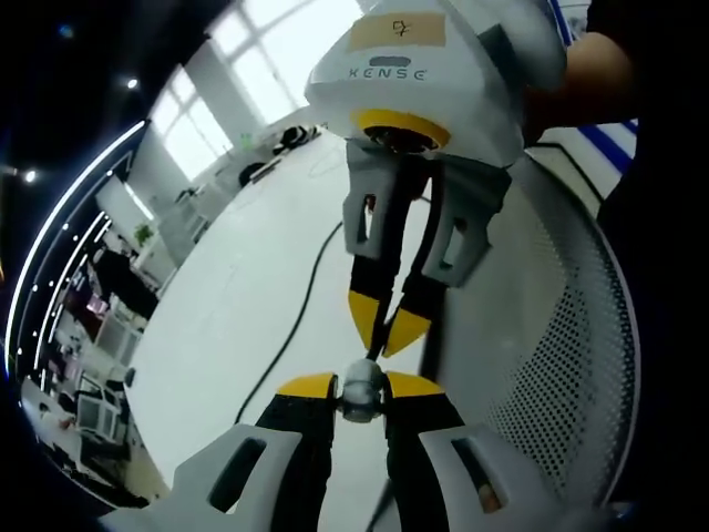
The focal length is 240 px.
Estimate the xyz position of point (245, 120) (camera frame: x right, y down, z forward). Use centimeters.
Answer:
(-138.0, -180.7, 222.7)

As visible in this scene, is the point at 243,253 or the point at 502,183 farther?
the point at 243,253

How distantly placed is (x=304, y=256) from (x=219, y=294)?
304mm

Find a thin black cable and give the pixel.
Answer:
[377,347]

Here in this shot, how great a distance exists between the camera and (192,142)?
2.572 m

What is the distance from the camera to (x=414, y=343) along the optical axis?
30.8cm

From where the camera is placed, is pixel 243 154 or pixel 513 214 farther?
pixel 243 154

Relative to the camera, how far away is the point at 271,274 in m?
0.550

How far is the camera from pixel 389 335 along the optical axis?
13.8 cm

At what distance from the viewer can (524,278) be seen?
294mm

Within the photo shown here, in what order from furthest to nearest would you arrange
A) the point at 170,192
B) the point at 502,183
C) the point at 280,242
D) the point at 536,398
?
the point at 170,192 → the point at 280,242 → the point at 536,398 → the point at 502,183

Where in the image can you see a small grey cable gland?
[362,390]

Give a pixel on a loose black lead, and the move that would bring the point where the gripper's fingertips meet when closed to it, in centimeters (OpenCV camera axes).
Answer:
(295,328), offset (-11.8, 5.3, 29.4)

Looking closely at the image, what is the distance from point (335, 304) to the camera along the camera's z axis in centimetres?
41.2

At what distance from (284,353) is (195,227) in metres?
3.011

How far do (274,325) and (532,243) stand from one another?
19.94 inches

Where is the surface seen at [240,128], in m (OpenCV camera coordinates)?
(-1.477, -1.762, 2.319)

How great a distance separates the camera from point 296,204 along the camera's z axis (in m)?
0.756

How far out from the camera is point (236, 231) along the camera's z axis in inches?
33.60

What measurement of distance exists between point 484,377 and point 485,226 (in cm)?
23.4
